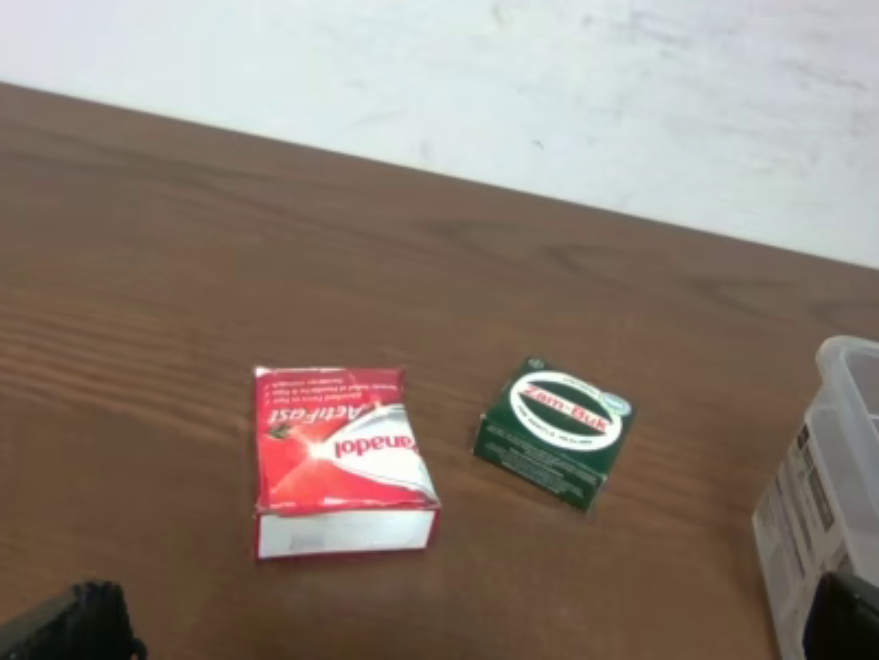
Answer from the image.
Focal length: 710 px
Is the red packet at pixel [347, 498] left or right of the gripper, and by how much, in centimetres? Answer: 3.9 left
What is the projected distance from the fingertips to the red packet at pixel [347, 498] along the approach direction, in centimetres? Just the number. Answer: 14.6
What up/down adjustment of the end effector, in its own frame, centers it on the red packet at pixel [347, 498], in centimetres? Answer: 9.2 down
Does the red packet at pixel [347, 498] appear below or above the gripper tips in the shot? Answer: above
